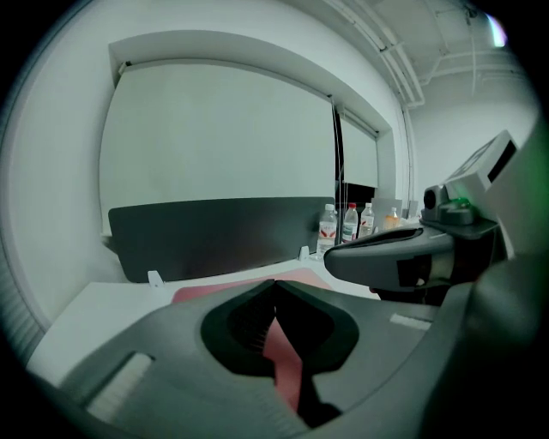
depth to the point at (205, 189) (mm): 487
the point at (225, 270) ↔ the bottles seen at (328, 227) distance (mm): 390
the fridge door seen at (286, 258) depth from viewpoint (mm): Not in view
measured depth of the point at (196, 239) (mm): 338
